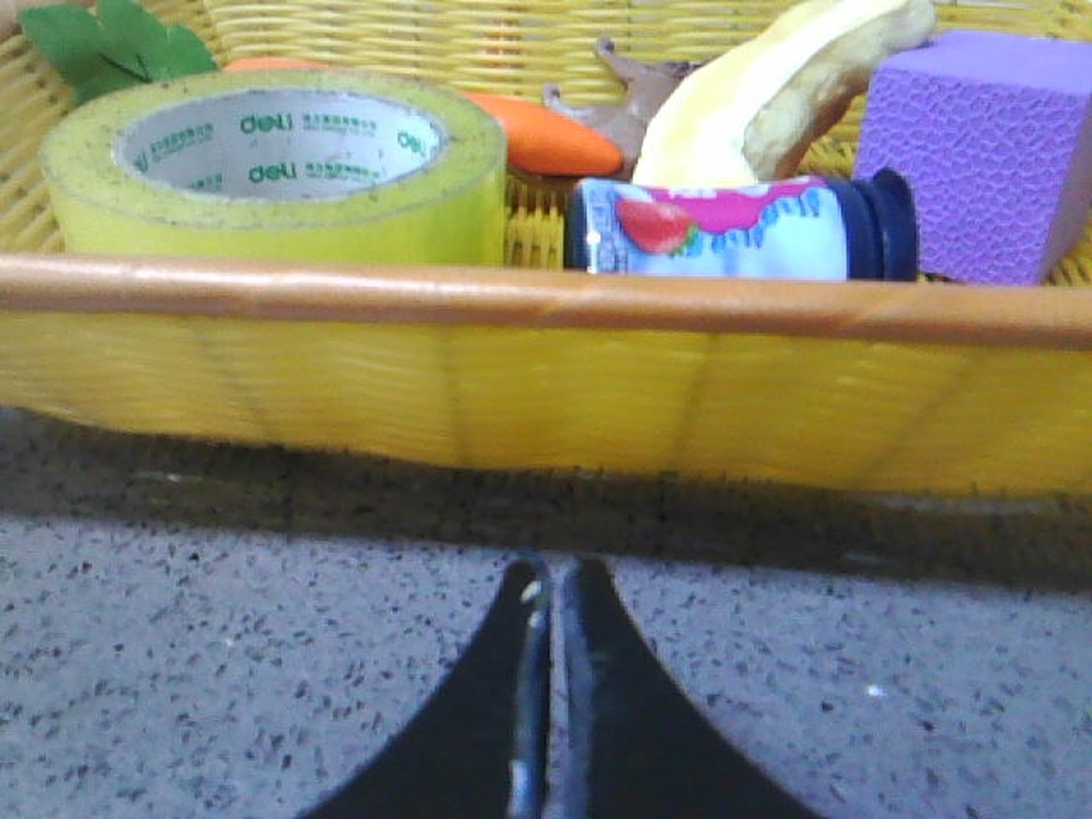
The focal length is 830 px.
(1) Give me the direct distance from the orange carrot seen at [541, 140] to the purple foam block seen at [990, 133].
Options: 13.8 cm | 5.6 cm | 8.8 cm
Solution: 13.8 cm
